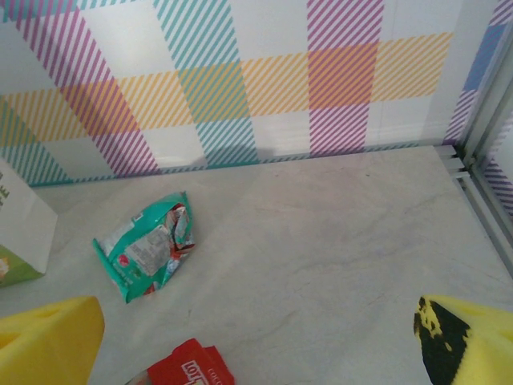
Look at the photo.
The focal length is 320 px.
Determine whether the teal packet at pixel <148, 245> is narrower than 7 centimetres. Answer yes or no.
no
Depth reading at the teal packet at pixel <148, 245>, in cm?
about 40.2 centimetres
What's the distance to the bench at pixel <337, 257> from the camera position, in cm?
about 39.3 centimetres
